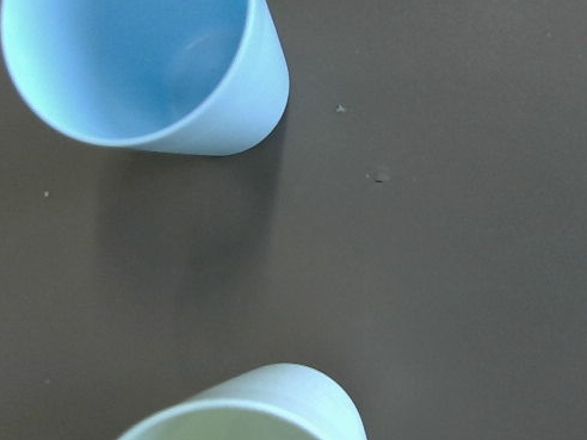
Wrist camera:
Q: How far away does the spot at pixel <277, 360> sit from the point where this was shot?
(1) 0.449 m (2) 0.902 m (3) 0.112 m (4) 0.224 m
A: (4)
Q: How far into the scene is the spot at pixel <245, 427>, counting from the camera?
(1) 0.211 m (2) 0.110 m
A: (1)
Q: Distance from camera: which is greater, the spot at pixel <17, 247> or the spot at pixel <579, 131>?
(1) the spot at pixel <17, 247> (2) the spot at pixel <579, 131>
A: (1)
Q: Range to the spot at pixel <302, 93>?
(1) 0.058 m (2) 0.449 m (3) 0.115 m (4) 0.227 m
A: (4)
